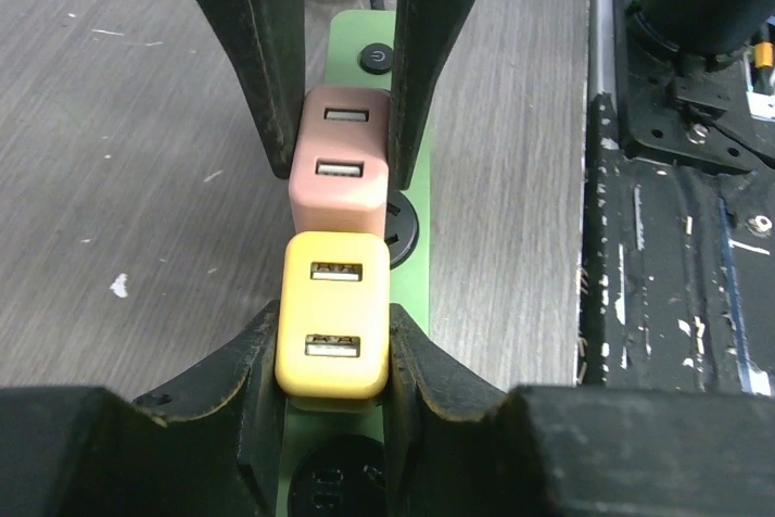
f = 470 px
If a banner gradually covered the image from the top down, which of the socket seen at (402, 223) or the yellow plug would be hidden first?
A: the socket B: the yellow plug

A

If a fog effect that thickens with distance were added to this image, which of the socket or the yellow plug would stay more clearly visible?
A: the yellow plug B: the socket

A

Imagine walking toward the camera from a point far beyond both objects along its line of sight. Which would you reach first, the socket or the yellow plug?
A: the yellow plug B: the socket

B

